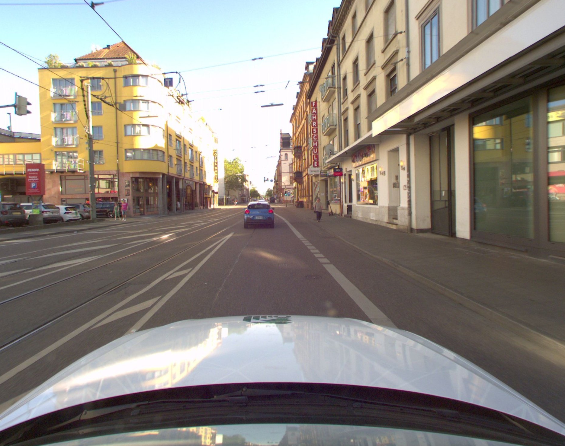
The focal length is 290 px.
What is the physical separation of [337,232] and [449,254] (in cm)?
601

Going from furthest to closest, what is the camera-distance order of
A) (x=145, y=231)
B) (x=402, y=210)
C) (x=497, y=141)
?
(x=145, y=231), (x=402, y=210), (x=497, y=141)

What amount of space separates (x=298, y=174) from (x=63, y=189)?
99.8 ft

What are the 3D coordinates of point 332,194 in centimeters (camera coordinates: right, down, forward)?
(429, -254, 2606)

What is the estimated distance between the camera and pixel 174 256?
8.02m

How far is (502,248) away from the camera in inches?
284

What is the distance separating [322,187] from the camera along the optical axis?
99.9ft

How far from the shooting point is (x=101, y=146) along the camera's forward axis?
31.2 m

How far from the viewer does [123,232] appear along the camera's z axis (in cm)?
1499

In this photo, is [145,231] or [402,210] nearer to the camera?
[402,210]

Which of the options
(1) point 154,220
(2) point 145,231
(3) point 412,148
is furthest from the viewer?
(1) point 154,220

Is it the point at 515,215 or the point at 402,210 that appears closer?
the point at 402,210

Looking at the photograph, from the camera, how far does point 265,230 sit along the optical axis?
48.5 ft

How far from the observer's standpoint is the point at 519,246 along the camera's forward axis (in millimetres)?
6732

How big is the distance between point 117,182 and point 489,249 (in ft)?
112

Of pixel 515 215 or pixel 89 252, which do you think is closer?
pixel 89 252

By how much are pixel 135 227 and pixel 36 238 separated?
5.48 metres

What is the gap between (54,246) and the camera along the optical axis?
34.4 ft

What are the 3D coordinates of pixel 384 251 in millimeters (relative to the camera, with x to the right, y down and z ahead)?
(2877, 768, 8630)

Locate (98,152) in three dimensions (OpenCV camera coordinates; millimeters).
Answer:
(-20922, -7874, 31465)

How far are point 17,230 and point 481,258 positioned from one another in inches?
853

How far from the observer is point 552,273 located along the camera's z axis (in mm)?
5348

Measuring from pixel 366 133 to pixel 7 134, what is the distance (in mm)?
45583
